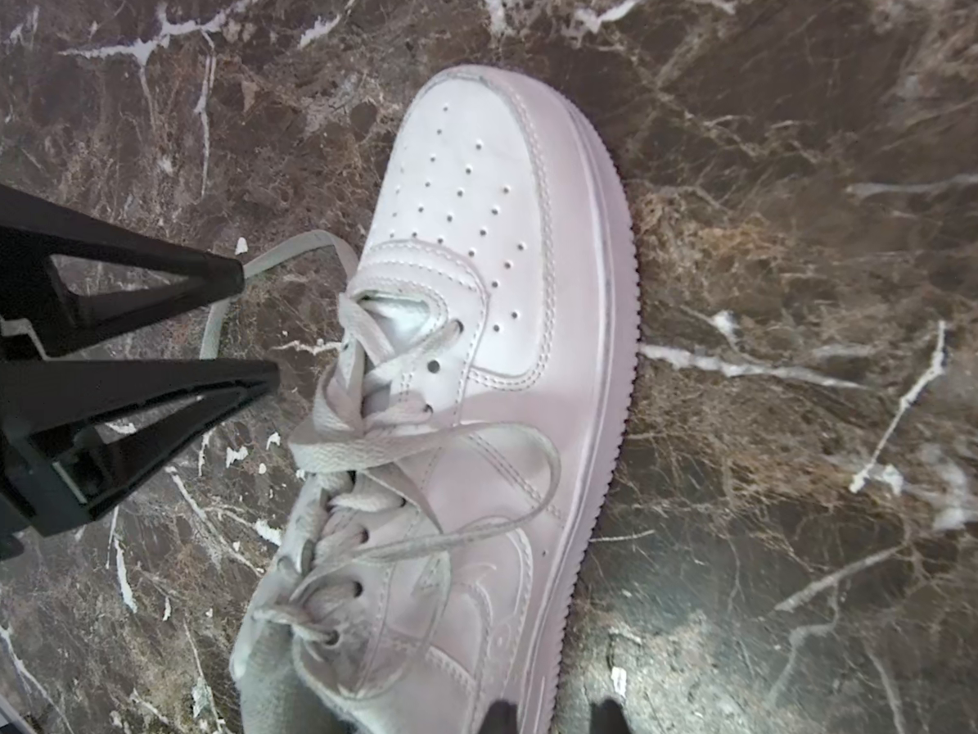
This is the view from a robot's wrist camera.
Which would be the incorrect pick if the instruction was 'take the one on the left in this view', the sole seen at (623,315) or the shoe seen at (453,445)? the sole
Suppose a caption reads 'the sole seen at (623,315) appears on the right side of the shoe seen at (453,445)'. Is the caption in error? no
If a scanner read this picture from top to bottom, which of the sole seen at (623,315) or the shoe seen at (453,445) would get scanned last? the shoe
